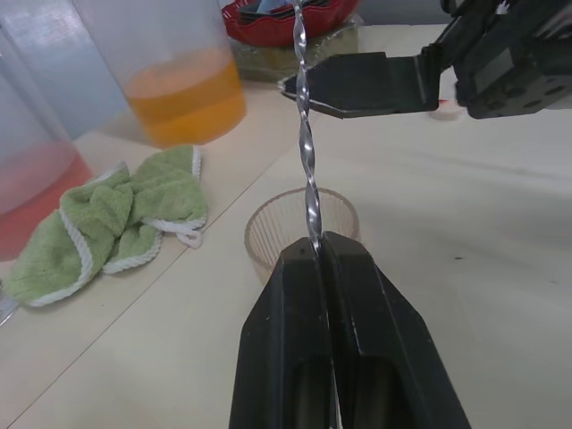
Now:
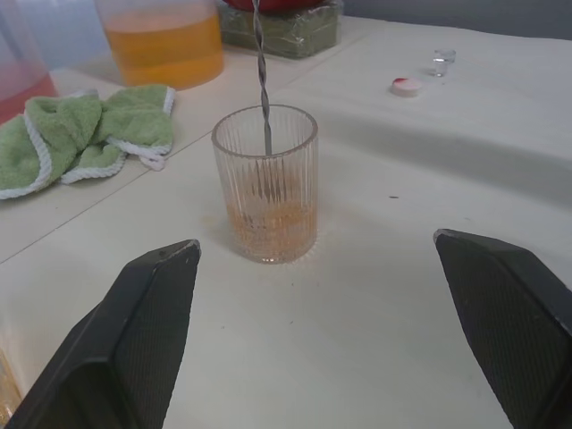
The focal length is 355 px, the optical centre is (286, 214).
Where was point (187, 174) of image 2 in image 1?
[227, 249]
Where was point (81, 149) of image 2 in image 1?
[118, 236]
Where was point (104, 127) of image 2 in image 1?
[137, 210]
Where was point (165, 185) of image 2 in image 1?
[207, 265]
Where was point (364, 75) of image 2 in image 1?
hidden
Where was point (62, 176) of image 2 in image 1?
[103, 267]
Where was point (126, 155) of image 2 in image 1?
[162, 233]
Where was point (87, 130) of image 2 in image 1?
[121, 217]
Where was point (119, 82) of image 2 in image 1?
[143, 141]
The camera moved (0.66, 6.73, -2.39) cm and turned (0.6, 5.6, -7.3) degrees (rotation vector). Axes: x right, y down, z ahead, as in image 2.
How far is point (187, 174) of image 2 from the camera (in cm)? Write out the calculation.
Match in image 1: (227, 249)
Lens distortion: small
Corrected for the turn = (227, 249) rotated by (-0.6, -5.6, 7.3) degrees = (186, 243)
Shift in y = 243 - 174 = 69 px
Pixels from centre = 243 - 214 = 29 px
Depth = (focal length * move down - pixels from centre * move ahead) / shift = (355 * 6.73 - 29 * (-2.39)) / 69 = (2389.15 - (-69.31)) / 69 = 2458.46 / 69 = 35.6 cm
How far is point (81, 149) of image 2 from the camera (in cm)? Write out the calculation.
Match in image 1: (118, 236)
Lens distortion: small
Corrected for the turn = (118, 236) rotated by (-0.6, -5.6, 7.3) degrees = (72, 216)
Shift in y = 216 - 149 = 67 px
Pixels from centre = 216 - 214 = 2 px
Depth = (focal length * move down - pixels from centre * move ahead) / shift = (355 * 6.73 - 2 * (-2.39)) / 67 = (2389.15 - (-4.78)) / 67 = 2393.93 / 67 = 35.7 cm
